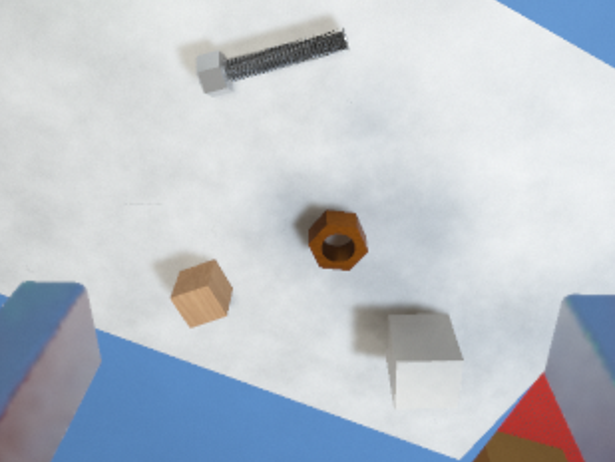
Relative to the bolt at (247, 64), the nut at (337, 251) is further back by 9 centimeters.
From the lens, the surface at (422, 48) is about 33 centimeters away.
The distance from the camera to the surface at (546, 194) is 39 centimeters.
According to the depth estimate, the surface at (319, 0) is 31 centimeters from the camera.
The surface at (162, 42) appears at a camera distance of 33 centimeters.
